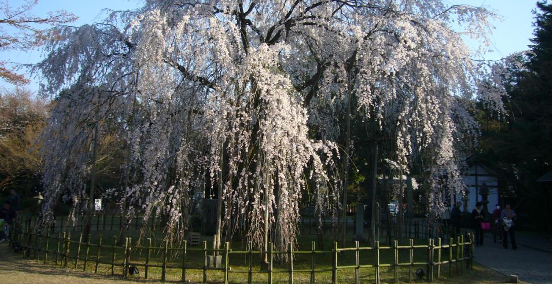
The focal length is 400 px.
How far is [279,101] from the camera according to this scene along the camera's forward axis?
7.46 metres

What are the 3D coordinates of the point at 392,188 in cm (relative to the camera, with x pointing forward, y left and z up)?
(1802, -527, -209)

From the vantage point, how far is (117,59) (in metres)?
9.23

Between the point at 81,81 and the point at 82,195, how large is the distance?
3.14 meters

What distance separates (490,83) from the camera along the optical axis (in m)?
8.80

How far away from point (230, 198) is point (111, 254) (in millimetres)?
4920

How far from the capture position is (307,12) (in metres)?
10.6

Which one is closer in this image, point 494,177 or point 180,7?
point 180,7

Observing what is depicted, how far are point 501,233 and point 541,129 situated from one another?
465 cm

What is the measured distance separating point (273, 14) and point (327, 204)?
4945 mm

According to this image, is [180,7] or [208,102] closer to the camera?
[208,102]

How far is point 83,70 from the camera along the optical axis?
9.34 meters

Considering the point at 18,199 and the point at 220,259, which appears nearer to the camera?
the point at 220,259

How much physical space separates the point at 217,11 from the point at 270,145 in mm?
4178

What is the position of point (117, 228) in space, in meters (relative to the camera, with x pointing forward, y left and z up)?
(18.98, 7.56, -4.14)

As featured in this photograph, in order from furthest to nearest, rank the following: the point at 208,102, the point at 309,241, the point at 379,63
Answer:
the point at 309,241 > the point at 379,63 > the point at 208,102

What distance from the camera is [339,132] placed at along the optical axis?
12.7 metres

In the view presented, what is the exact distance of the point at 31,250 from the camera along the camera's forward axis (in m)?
10.2

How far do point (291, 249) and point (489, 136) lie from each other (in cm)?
1619

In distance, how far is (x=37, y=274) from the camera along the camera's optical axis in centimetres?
779

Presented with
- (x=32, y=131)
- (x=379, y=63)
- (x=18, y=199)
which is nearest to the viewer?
(x=379, y=63)

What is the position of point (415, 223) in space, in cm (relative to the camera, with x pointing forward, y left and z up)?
(1638, -571, -336)

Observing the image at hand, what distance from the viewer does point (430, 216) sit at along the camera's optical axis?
32.1ft
